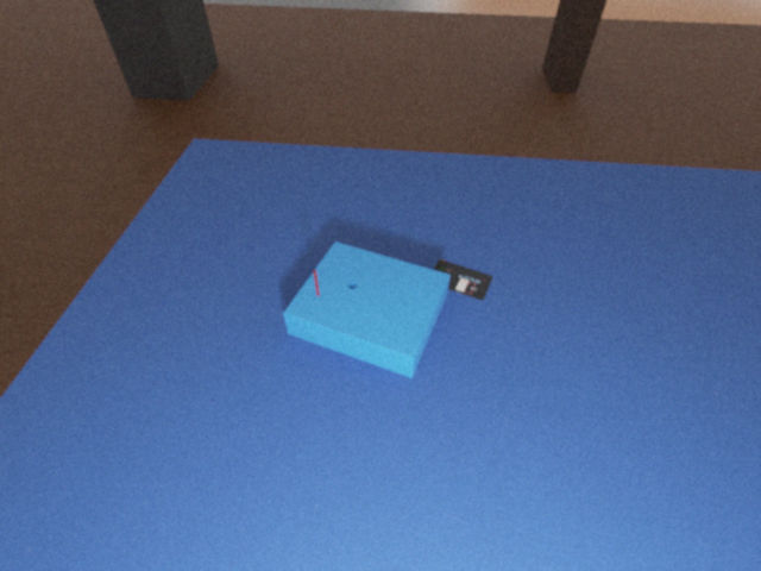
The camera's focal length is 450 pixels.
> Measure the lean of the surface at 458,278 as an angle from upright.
roughly 90°
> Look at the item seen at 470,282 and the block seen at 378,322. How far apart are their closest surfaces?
roughly 1.3 centimetres
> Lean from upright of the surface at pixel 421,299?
roughly 90°
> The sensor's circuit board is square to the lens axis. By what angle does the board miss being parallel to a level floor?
roughly 43°
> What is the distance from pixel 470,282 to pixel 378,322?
roughly 17.8 centimetres
